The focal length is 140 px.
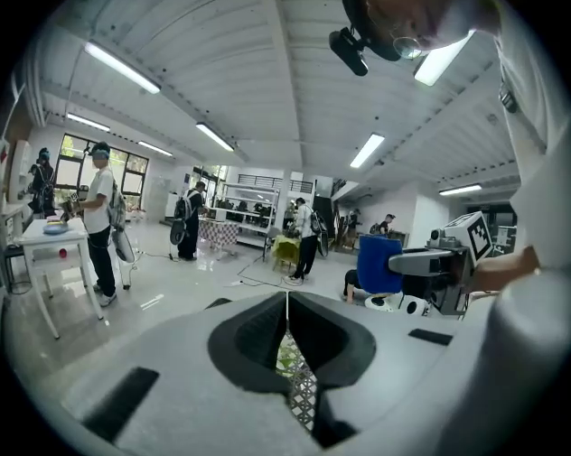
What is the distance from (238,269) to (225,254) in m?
0.831

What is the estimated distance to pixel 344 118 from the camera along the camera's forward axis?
175.5 cm

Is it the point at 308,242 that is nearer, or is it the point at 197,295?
the point at 197,295

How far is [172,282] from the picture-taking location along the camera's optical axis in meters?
1.470

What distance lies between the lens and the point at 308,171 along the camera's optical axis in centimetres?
413.3

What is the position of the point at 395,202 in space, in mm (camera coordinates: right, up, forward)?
(3576, 811, 3696)

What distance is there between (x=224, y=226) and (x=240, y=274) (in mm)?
1016

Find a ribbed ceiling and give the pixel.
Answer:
[294, 77]

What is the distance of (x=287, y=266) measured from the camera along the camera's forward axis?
9.907 feet

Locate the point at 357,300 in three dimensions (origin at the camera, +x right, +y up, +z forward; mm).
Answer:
(1161, -1177, 1916)

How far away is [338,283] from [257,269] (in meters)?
1.656

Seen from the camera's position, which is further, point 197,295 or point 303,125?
point 303,125

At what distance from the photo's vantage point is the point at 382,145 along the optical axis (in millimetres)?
2120

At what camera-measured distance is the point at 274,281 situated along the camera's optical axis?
223.2 cm

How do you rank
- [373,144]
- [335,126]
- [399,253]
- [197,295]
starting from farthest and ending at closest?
[335,126]
[373,144]
[197,295]
[399,253]

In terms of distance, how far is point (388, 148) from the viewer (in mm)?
2131

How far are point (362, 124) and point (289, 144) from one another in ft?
5.753

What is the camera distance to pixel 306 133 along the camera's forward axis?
7.884ft
